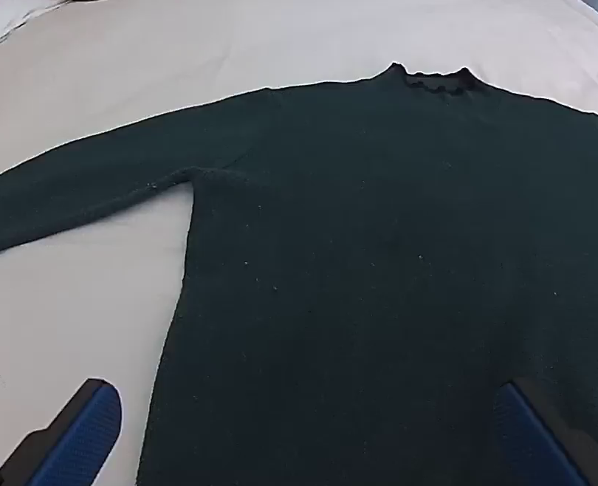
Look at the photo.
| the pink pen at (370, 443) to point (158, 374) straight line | Pink pen not visible |
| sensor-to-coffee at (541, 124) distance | No coffee in this image |
| sensor-to-bed at (25, 122) distance | 52 centimeters |
| dark green sweater position in the image | (416, 269) |
